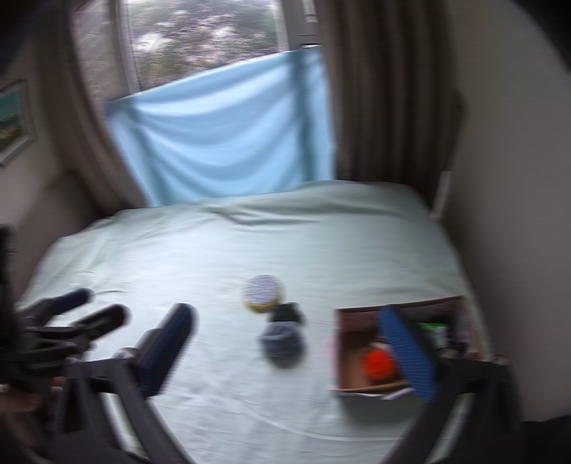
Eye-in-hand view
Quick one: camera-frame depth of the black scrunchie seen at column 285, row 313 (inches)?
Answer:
19.8 inches
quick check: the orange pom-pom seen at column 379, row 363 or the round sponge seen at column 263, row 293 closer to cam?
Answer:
the orange pom-pom
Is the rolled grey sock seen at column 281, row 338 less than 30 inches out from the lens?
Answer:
yes
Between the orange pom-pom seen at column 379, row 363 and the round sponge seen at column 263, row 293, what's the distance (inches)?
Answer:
13.3 inches
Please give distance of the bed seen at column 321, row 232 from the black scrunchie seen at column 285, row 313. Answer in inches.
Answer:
11.8 inches
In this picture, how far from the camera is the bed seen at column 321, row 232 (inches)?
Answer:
27.4 inches
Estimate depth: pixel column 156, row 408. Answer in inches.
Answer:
13.7 inches
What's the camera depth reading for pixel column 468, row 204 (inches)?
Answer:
25.7 inches
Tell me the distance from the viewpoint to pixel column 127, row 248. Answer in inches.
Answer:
30.8 inches
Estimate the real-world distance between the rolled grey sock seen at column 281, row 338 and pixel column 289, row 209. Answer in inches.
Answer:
18.7 inches
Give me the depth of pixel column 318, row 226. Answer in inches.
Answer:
28.3 inches
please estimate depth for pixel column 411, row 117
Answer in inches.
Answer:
27.4 inches
